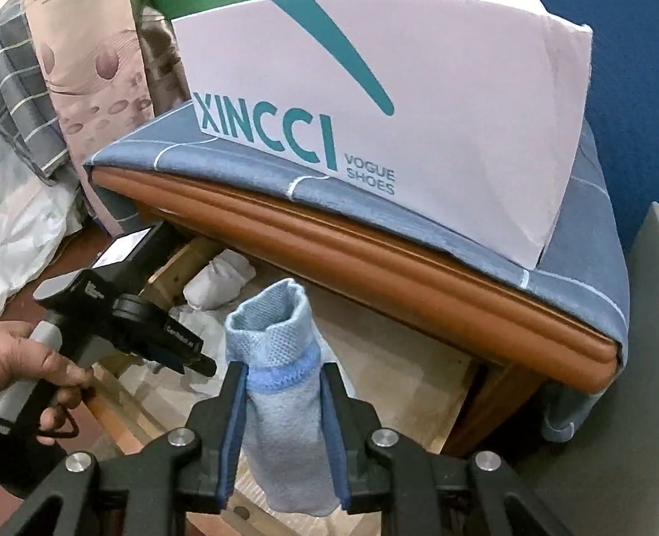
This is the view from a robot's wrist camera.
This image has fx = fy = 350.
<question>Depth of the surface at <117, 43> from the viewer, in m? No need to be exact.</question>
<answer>0.53</answer>
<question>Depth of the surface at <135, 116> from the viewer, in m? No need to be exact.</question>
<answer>0.62</answer>
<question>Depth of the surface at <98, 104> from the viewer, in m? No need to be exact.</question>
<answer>0.59</answer>
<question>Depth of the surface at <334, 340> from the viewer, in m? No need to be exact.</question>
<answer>0.38</answer>
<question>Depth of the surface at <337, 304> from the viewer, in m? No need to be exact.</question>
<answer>0.42</answer>
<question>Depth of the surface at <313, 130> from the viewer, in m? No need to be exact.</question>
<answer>0.19</answer>
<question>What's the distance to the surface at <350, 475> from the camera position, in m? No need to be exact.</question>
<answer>0.07</answer>
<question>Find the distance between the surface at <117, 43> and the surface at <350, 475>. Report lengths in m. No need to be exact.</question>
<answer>0.85</answer>
